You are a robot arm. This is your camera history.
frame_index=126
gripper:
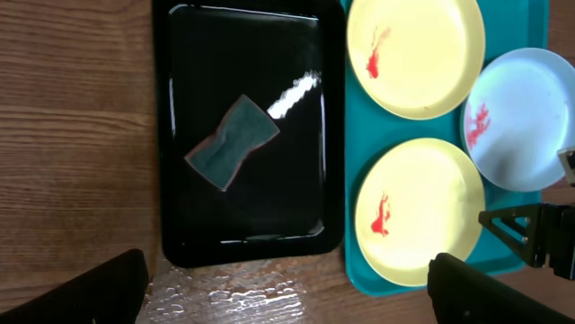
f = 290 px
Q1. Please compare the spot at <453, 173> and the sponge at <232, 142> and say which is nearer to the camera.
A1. sponge at <232, 142>

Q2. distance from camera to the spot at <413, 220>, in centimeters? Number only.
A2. 38.3

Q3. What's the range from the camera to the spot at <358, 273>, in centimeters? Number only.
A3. 36.9

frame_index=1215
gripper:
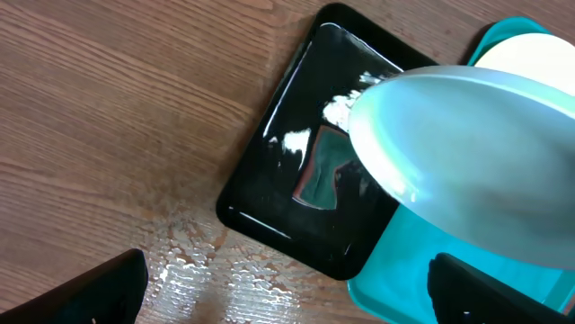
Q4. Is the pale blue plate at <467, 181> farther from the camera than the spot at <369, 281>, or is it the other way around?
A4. spot at <369, 281>

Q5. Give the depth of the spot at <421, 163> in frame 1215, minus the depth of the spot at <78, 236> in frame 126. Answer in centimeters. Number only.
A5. -4.8

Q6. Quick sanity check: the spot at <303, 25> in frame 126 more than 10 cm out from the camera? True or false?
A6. true

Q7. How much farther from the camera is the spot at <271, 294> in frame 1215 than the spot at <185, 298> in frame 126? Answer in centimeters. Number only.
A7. 5.7

